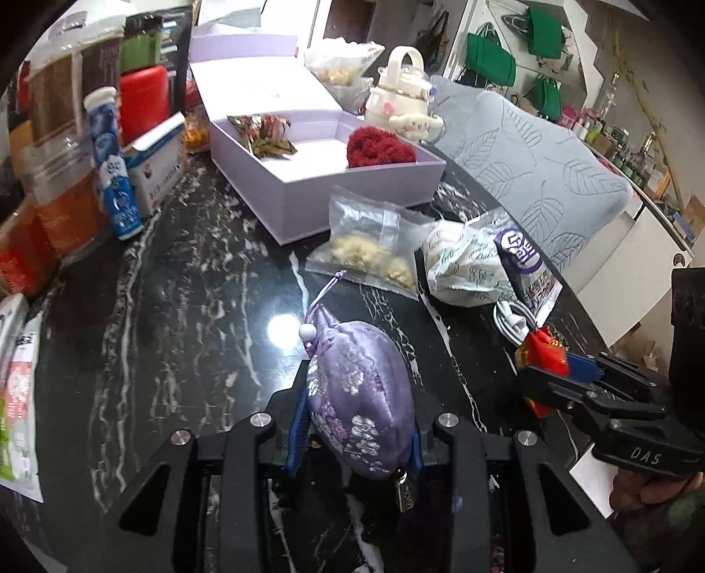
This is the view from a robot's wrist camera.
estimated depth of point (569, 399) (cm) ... 9.7
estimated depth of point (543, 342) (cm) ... 12.4
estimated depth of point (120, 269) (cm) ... 16.8
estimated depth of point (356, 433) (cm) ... 7.7
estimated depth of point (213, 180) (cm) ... 27.2
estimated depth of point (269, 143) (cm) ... 30.8
